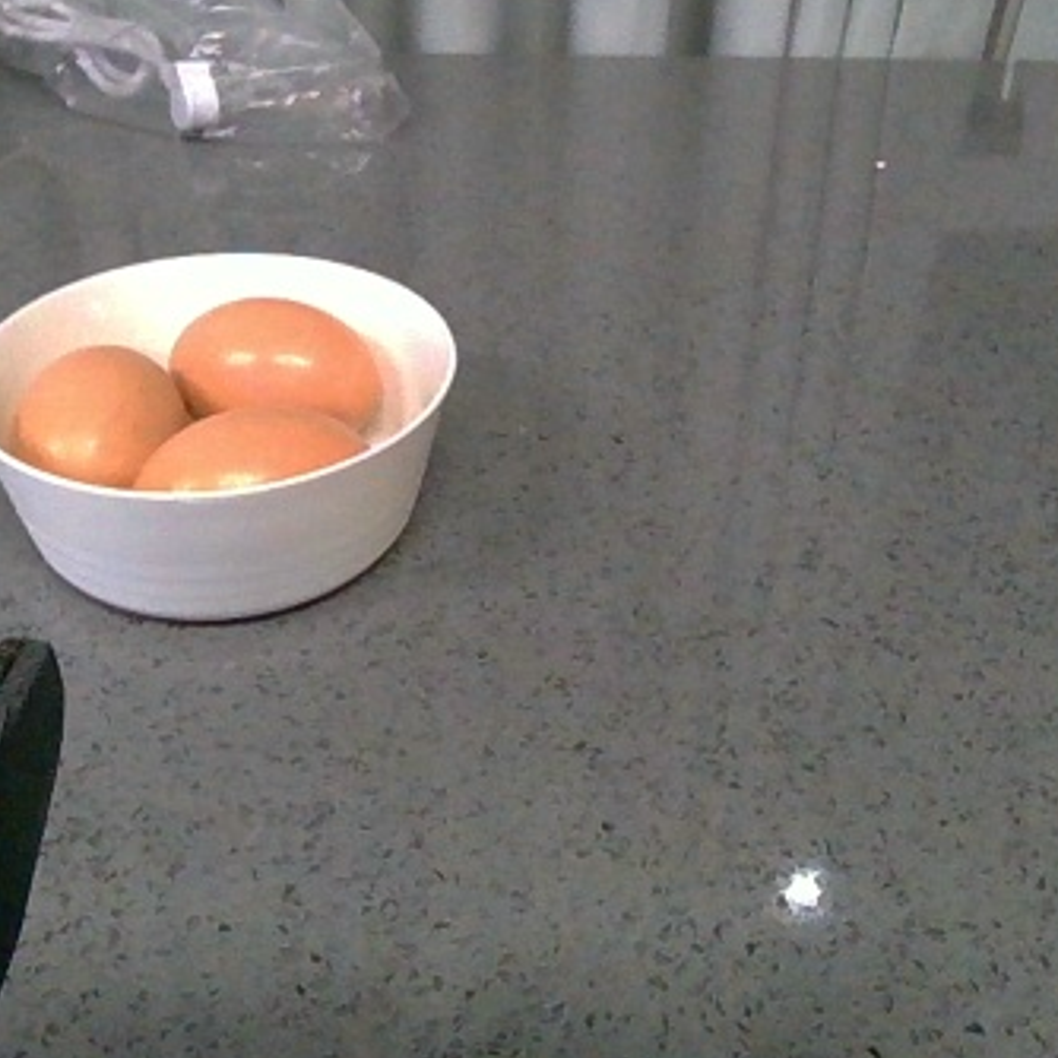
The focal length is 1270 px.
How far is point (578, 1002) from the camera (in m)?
0.213
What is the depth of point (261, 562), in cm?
27.9
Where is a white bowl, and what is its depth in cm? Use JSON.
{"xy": [232, 555], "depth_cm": 27.4}
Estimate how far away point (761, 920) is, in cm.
22.7
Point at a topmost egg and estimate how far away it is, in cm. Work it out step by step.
Position in the image: (280, 353)
Edges: (173, 349), (375, 369)
Apparent size = sqrt((375 - 173)**2 + (369 - 349)**2) = 203 px
Physical size ~ 5.4 cm
Distance = focal length * physical size / apparent size = 1270 * 5.4 / 203 = 33.8 cm
